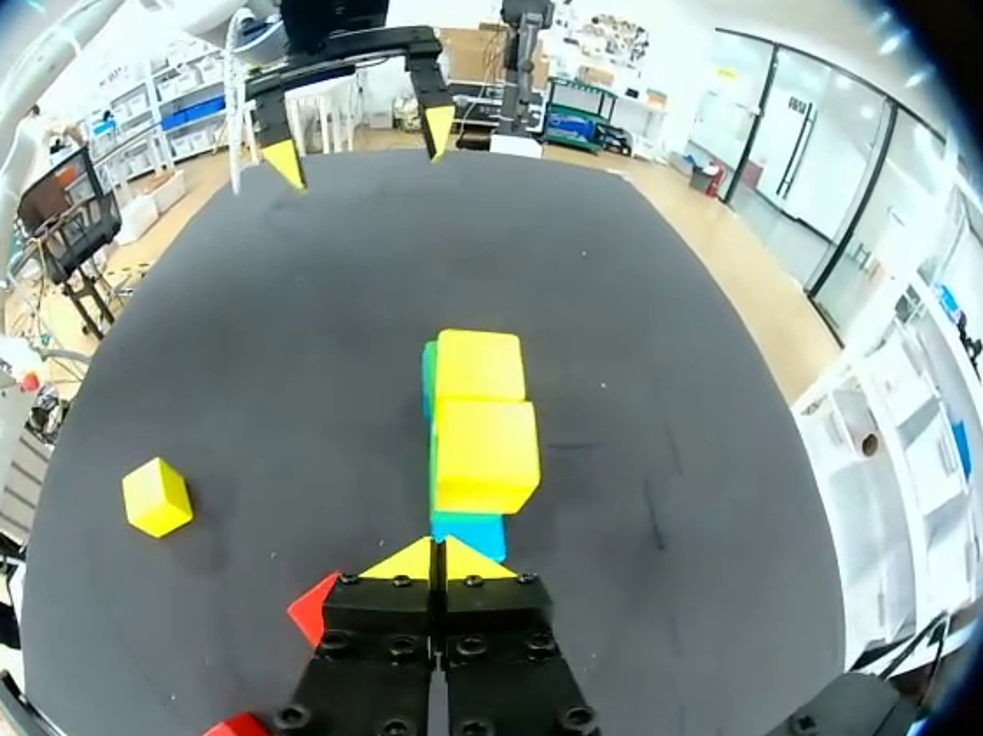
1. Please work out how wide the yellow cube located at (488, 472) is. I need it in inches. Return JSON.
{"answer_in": 1.2}
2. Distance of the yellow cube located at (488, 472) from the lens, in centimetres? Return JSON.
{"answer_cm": 10.8}
